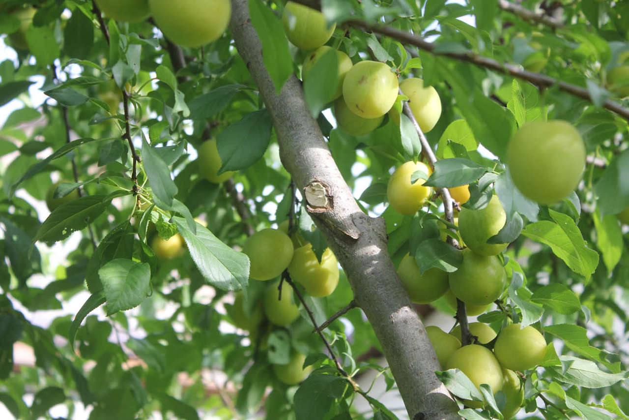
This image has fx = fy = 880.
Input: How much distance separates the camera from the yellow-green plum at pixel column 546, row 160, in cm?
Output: I'd estimate 37.3 cm.
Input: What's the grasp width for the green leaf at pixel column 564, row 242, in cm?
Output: It's about 2.1 cm across.
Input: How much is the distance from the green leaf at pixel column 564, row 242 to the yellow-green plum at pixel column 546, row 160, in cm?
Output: Straight line: 16.4 cm.
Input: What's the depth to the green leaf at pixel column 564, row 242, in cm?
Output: The camera is 52.4 cm from the green leaf at pixel column 564, row 242.
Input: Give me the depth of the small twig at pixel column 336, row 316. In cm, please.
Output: Maybe 53.6 cm.
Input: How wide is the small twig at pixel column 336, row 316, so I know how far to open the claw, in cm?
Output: 0.3 cm or so.
